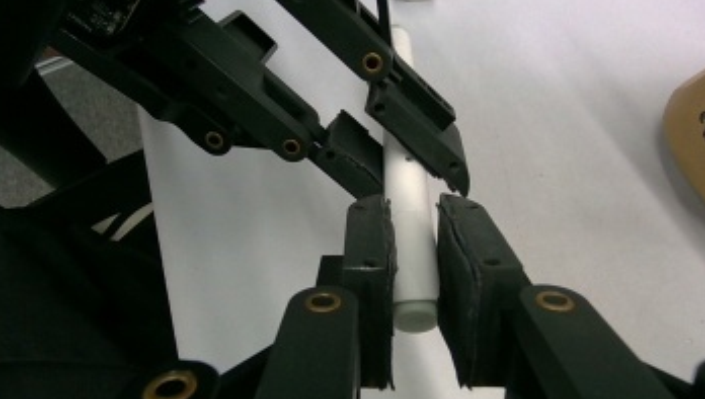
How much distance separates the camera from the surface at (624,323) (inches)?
roughly 6.6 in
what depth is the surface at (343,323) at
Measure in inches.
roughly 2.5 in
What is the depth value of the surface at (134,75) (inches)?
roughly 4.6 in
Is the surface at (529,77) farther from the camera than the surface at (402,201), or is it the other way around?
the surface at (529,77)
